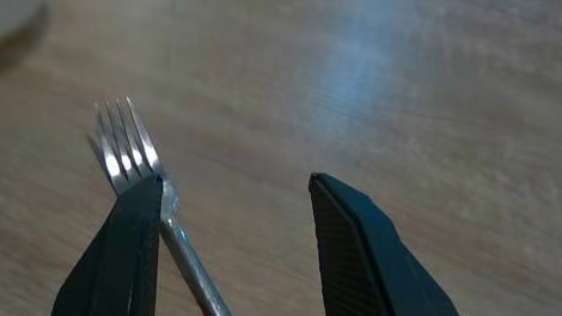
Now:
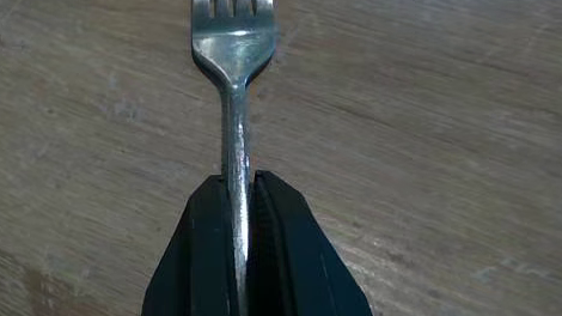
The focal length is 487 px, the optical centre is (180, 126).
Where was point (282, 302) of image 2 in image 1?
on the gripper
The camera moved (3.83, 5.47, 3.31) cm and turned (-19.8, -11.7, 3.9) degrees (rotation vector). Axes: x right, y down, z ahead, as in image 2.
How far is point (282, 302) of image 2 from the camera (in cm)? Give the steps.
Same point in image 1: it moves with the camera, so can't triangulate
Depth ≈ 7.1 cm
